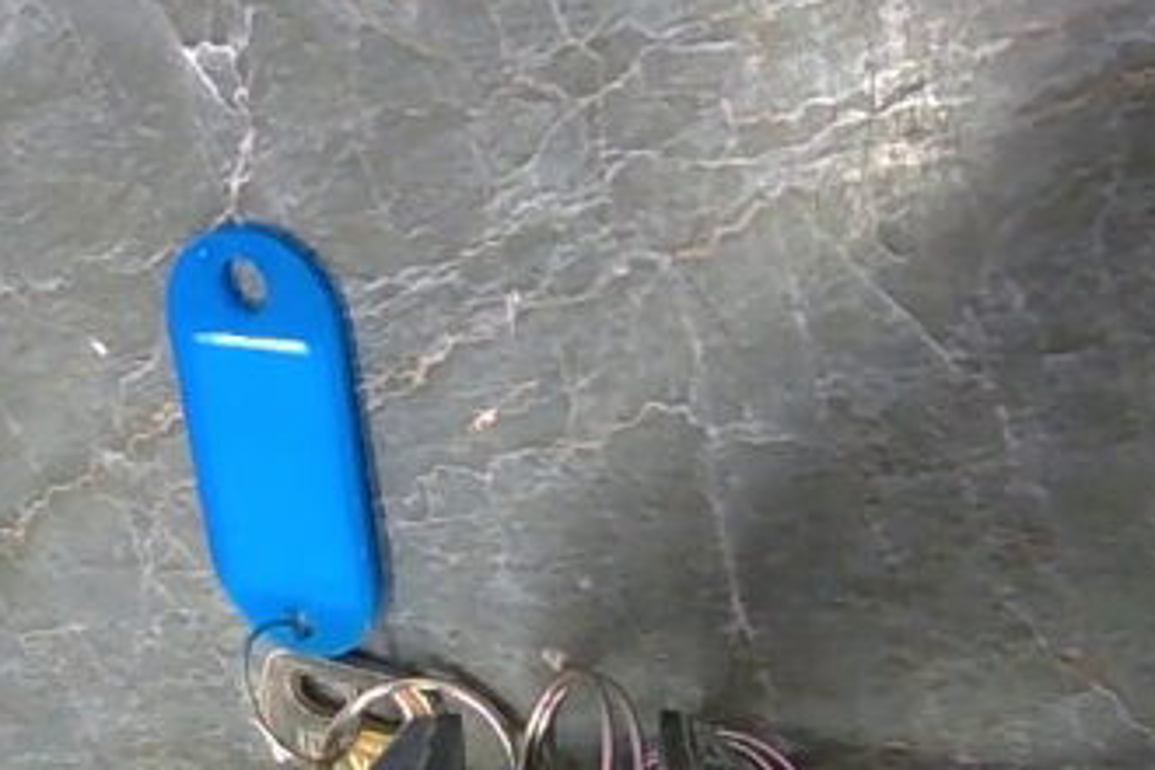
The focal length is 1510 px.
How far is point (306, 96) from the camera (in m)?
0.14
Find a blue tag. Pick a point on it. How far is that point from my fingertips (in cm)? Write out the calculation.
Where the fingertips would meet: pixel (557, 756), depth: about 14.9 cm
Blue tag: pixel (250, 302), depth: about 15.6 cm
Ahead = object depth - fingertip depth = 15.6 - 14.9 = 0.7 cm
Right of the fingertips: about -3.2 cm
Down from the fingertips: about -4.6 cm
Straight-line distance = sqrt(ahead^2 + right^2 + down^2) = sqrt(0.7^2 + (-3.2)^2 + (-4.6)^2) = 5.6 cm
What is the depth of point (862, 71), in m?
0.12
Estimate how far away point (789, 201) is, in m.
0.12
